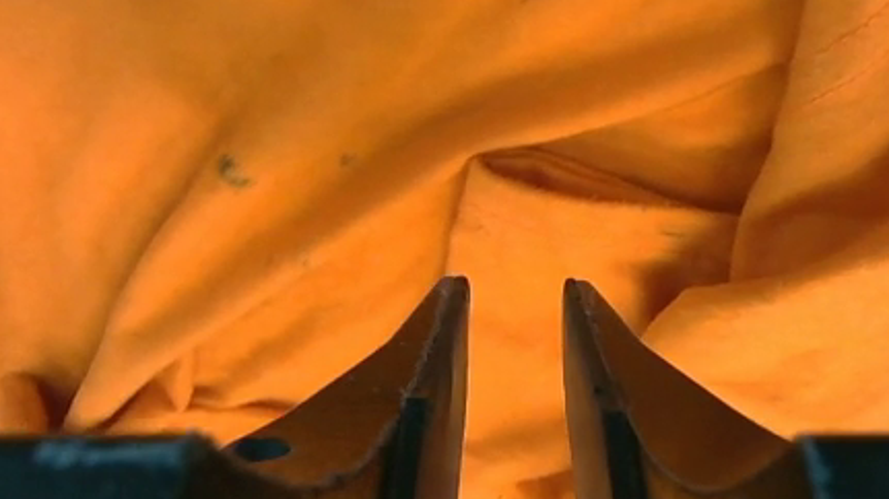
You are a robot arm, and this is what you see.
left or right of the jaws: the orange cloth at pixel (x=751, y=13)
From what I can see, right.

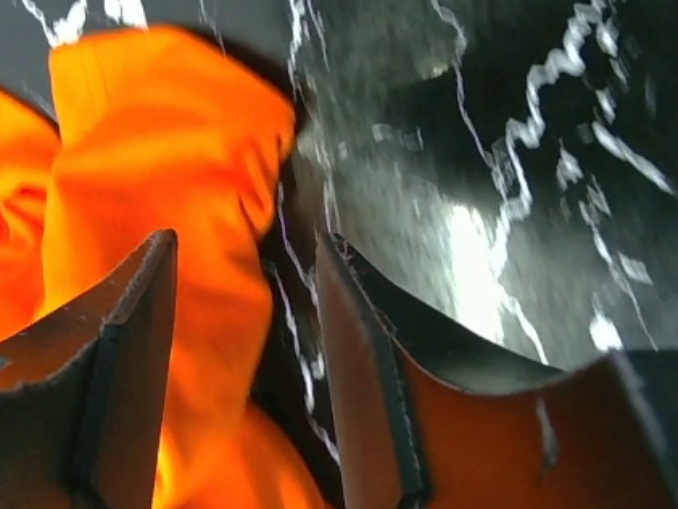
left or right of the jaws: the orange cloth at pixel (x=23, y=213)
From what I can see, left.

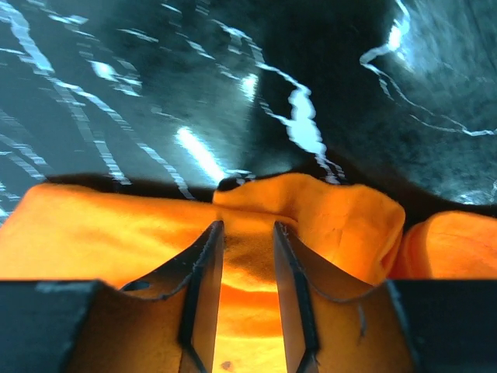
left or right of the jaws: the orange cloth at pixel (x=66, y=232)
From what I can see, left.

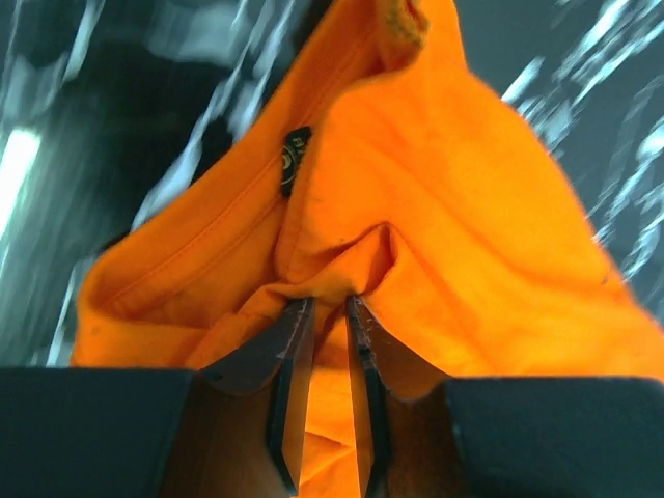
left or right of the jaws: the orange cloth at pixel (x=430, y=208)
From what I can see, right.

